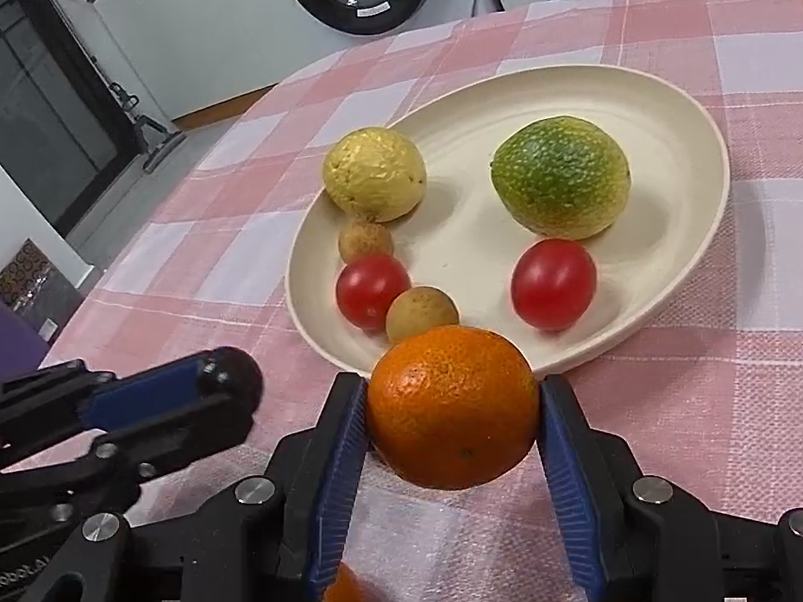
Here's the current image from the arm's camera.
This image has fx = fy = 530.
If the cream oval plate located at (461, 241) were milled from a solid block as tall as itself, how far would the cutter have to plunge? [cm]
~2.4cm
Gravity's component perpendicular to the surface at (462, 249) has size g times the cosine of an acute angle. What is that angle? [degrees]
~1°
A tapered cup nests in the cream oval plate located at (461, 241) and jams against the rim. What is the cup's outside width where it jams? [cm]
~18.7cm
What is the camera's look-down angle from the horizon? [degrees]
~41°
